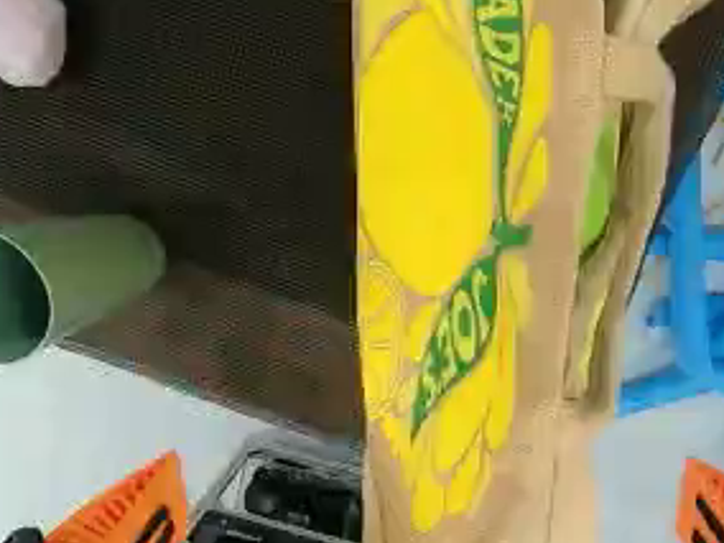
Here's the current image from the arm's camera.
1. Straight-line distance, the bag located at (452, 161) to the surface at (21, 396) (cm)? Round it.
128 centimeters
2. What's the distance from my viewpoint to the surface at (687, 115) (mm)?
475 millimeters
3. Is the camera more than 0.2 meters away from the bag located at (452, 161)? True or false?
true
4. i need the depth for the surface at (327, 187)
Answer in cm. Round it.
52 centimeters
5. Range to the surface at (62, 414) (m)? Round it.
1.33 meters
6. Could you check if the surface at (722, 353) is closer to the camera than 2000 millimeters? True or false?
true
